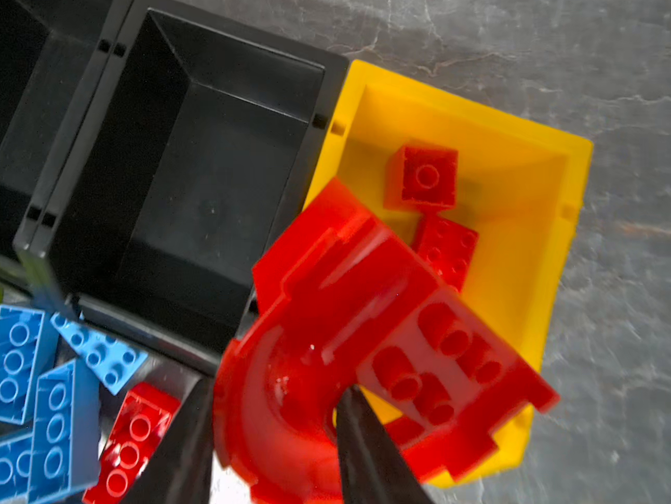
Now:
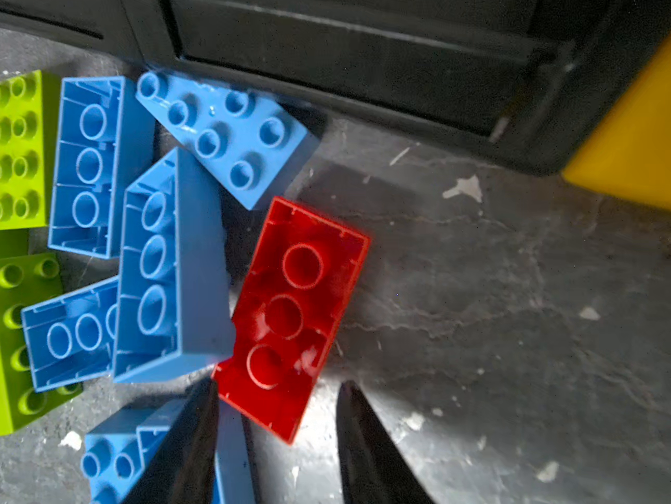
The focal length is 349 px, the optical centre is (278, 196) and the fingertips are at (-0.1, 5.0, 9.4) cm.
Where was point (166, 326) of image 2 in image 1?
[62, 472]
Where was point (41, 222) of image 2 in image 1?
out of view
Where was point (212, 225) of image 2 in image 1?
[92, 405]
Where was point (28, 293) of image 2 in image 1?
out of view
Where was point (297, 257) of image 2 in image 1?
[137, 423]
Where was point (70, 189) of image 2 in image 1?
out of view
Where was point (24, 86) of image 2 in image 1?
out of view
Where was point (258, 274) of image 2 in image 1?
[116, 433]
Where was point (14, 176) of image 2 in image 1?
out of view
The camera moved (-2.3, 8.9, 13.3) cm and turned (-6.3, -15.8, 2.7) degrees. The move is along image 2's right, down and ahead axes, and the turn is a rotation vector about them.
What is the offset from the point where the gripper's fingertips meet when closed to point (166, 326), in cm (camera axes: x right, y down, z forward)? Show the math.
Match in image 1: (62, 472)
Lens distortion: small, but non-square pixels can throw off triangulation
Depth: about 9.9 cm
Right of the camera: about -3.2 cm
Down from the camera: about 3.5 cm
From the fingertips = (right, down, depth) - fingertips = (-3.2, 3.5, 9.9) - (-0.1, 5.0, 9.4) = (-3.1, -1.5, 0.5) cm
Between the fingers? maybe
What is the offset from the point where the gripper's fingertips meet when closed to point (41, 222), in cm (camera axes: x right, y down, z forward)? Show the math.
Match in image 1: out of view, so can't triangulate
Depth: about 14.7 cm
Right of the camera = (x - centre x) * depth / focal length = (41 - 278) * 14.7 / 349 = -10.0 cm
Down from the camera = (y - centre y) * depth / focal length = (222 - 196) * 14.7 / 349 = 1.1 cm
From the fingertips = (right, down, depth) - fingertips = (-10.0, 1.1, 14.7) - (-0.1, 5.0, 9.4) = (-9.9, -3.9, 5.3) cm
Between the fingers? no
